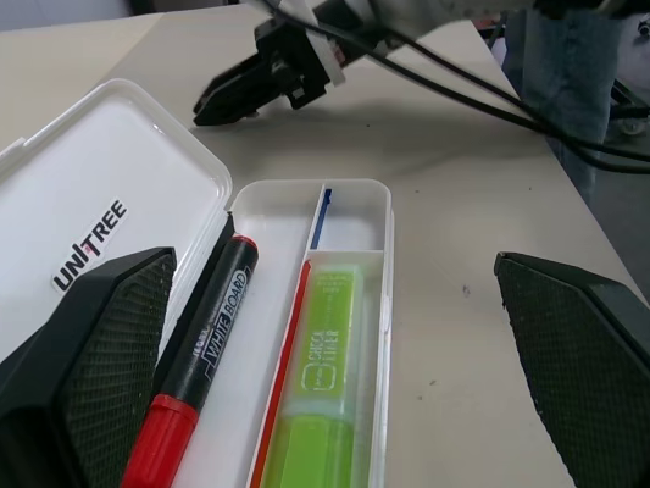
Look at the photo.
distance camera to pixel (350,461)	0.160 meters
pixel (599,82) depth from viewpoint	0.954 meters
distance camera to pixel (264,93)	0.345 meters
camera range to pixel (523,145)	0.315 meters
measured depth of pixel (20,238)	0.167 meters
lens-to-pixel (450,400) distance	0.187 meters
